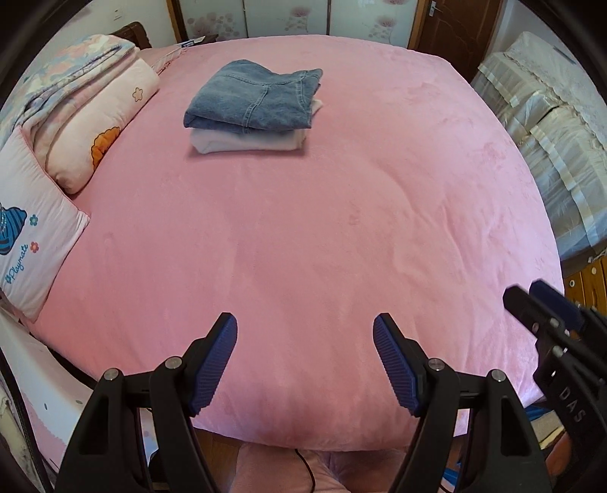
| farthest of the spot at pixel (444, 201) and the spot at pixel (236, 375) | the spot at pixel (444, 201) |
| which nearer the spot at pixel (236, 288) vs the spot at pixel (143, 142) | the spot at pixel (236, 288) |
| the spot at pixel (147, 270) camera distance | 14.6 inches |
| direct distance the spot at pixel (236, 288)–the spot at pixel (143, 142) | 23.0 inches |
